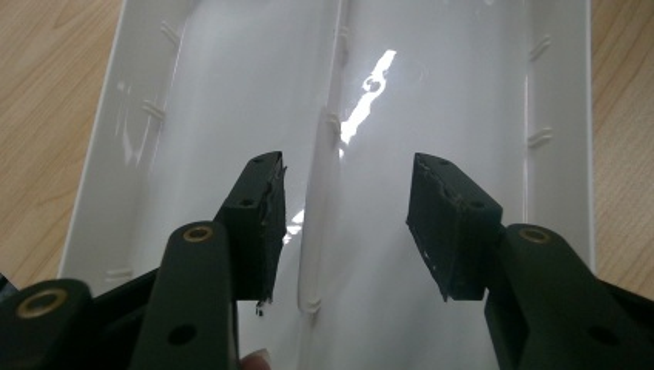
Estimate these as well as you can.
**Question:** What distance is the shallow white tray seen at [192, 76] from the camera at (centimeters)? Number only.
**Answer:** 16.0

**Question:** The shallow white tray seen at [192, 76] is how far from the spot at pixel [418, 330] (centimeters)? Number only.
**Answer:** 15.1

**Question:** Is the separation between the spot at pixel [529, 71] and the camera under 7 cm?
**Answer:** no

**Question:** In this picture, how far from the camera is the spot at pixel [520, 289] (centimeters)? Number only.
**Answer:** 6.1

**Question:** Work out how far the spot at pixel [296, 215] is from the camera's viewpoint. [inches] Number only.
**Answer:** 5.6

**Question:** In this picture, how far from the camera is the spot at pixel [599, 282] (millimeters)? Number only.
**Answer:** 60

